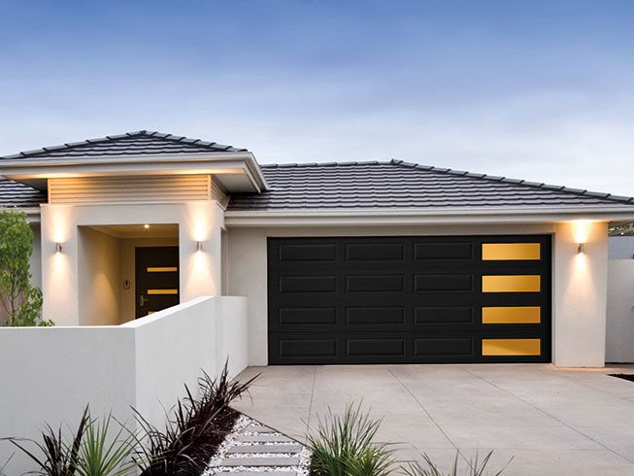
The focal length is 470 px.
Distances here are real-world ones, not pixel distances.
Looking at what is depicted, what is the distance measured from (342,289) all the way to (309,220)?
158cm

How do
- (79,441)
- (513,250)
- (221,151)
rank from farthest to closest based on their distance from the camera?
(513,250)
(221,151)
(79,441)

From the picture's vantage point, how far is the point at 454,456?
4.53 meters

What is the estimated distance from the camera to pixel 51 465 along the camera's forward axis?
139 inches

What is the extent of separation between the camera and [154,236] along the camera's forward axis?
11.0 meters

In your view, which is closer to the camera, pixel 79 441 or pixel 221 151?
pixel 79 441

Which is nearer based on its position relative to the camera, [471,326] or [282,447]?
[282,447]

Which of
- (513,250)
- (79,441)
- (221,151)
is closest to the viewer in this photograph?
(79,441)

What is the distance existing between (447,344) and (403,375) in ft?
4.89

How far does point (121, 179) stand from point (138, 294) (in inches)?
140

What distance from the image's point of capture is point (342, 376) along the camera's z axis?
8.37 metres

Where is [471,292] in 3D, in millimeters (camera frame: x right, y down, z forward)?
(3089, 1097, 9416)

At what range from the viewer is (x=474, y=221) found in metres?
9.07

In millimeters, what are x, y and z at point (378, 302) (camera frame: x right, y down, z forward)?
(1229, 1295, 9480)

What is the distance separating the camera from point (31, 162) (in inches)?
308

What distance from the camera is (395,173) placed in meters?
11.7

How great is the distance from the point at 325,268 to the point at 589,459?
5.78 m

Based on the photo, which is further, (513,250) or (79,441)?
(513,250)

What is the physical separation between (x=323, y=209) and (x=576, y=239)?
16.3 ft

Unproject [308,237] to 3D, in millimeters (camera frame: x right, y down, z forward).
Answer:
(-175, -10, 9567)

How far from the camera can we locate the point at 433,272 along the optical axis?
9.48 m

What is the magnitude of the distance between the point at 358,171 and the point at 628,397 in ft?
24.6

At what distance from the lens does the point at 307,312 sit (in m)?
9.50
